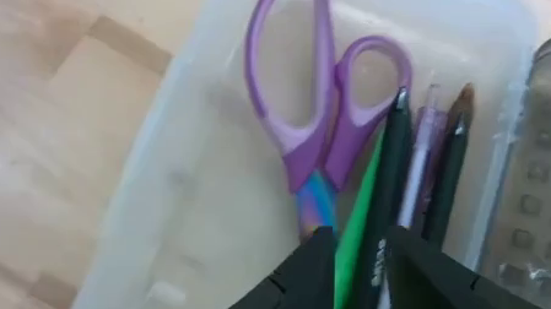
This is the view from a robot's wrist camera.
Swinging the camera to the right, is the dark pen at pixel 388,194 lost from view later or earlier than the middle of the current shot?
later

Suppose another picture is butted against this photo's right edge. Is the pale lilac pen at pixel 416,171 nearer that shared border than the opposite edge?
yes

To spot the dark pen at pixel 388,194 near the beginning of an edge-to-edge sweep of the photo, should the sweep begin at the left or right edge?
right

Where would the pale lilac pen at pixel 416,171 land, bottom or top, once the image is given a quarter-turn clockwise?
bottom

